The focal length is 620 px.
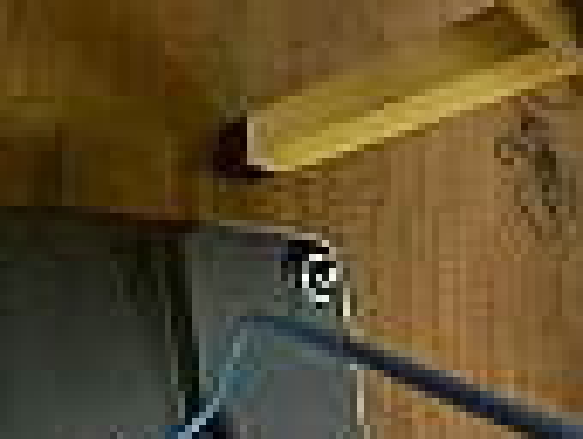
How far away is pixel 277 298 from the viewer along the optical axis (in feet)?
2.285

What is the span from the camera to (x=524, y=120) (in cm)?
185.4

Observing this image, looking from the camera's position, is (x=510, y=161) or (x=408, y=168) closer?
(x=408, y=168)

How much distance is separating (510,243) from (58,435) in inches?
56.30

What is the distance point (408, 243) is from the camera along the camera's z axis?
136.8 cm

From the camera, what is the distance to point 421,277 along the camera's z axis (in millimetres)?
1389

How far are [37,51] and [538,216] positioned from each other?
1.474m

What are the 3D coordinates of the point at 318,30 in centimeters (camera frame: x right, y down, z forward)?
(5.5, -37.2, 125.3)

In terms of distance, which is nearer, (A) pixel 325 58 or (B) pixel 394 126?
(B) pixel 394 126

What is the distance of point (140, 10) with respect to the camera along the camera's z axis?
3.175 feet

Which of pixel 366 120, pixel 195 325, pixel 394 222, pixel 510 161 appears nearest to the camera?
pixel 195 325

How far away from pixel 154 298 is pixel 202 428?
0.452 feet

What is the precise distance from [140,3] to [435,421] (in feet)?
3.389

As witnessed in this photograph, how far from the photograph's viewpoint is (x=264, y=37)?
114.2 centimetres

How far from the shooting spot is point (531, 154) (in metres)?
1.862

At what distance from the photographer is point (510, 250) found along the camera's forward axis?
169.9 centimetres

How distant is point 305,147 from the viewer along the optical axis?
2.988 feet

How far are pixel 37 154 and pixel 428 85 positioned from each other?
50.7cm

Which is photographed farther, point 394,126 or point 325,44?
point 325,44

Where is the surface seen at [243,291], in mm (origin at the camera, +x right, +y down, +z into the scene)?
(-51, 78, 665)

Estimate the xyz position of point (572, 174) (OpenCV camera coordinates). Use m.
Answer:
(0.934, -0.147, 2.060)

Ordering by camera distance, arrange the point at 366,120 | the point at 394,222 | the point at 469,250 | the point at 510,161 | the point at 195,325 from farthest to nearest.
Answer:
the point at 510,161, the point at 469,250, the point at 394,222, the point at 366,120, the point at 195,325

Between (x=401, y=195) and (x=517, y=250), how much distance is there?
0.540 meters
